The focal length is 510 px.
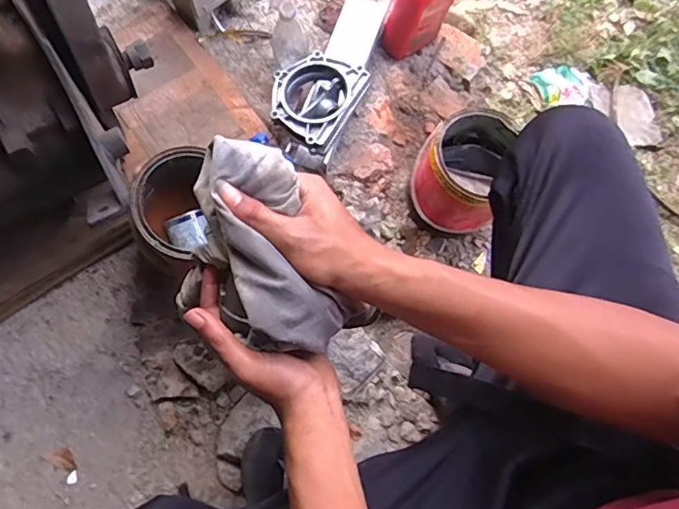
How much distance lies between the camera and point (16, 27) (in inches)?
21.83

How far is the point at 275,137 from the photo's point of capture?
34.72 inches

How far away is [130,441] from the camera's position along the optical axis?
2.469 ft

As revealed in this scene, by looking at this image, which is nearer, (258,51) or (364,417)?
(364,417)

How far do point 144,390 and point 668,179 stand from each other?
0.973 m

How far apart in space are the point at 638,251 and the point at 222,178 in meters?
0.393

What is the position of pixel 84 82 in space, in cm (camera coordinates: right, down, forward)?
(-31.5, -21.2, 61.7)

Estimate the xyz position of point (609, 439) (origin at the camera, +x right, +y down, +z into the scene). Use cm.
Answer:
(21.8, 15.1, 43.3)

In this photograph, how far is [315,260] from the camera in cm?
37.9

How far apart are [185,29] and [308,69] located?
0.270m

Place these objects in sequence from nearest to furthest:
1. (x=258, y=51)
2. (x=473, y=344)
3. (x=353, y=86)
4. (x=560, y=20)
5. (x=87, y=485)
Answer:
(x=473, y=344)
(x=87, y=485)
(x=353, y=86)
(x=258, y=51)
(x=560, y=20)

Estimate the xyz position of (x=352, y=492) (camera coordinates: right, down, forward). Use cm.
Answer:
(0.9, 17.6, 38.2)

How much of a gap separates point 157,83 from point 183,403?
553 mm

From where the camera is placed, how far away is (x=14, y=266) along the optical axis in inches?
30.31

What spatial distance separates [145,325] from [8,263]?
229 mm

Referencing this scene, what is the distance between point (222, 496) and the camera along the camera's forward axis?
0.731 metres

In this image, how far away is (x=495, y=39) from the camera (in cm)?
109.1

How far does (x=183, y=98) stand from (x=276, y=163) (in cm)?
59.3

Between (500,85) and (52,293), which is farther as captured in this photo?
(500,85)

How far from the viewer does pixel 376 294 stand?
390 millimetres

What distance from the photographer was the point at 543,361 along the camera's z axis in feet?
1.240

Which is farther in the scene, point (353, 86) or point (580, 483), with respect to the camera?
point (353, 86)

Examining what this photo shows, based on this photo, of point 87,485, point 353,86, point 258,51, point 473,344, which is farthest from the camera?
point 258,51
